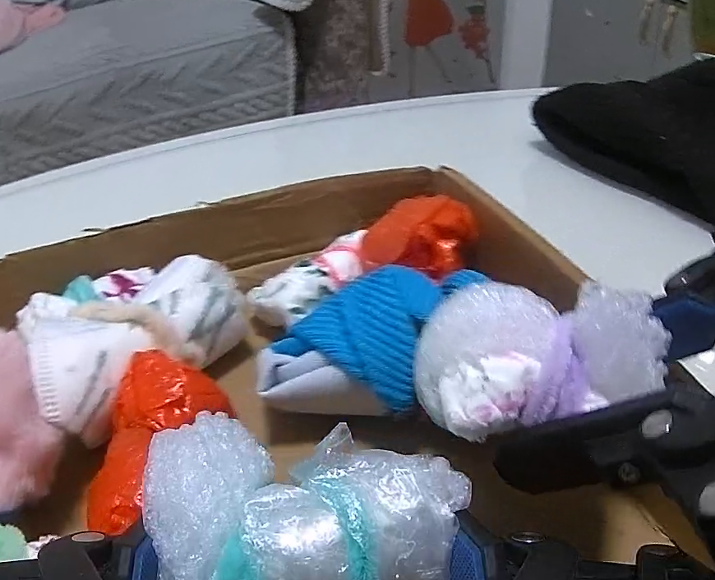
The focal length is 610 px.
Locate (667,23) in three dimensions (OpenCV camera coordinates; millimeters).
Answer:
(691, -611, 1160)

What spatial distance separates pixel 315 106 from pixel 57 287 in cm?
107.4

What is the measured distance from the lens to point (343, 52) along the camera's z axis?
120.6 cm

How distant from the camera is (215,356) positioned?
0.21 meters

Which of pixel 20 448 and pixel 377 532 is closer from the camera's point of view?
pixel 377 532

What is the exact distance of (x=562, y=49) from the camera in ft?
4.84

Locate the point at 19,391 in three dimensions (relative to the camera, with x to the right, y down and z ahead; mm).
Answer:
(-98, 27, 159)

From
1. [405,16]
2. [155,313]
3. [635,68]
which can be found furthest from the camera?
[405,16]

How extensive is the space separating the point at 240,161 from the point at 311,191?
0.15 metres

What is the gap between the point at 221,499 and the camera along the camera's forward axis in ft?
0.39

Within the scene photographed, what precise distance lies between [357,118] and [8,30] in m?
1.03

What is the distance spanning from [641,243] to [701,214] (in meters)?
0.06

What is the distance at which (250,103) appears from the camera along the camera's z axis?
111.8cm

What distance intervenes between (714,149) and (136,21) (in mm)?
1106

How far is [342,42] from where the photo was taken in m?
1.19

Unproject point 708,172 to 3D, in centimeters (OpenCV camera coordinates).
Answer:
(22.2, -8.0, 34.2)

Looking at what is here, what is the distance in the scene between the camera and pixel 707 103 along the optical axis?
1.211 feet

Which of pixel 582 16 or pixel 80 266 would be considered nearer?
pixel 80 266

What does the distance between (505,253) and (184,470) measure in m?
0.17

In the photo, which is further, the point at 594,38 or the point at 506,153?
the point at 594,38

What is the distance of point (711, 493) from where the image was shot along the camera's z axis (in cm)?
8.6

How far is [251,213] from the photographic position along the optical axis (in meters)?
0.26

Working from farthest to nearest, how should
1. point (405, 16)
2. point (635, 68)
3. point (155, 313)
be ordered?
point (405, 16) > point (635, 68) > point (155, 313)
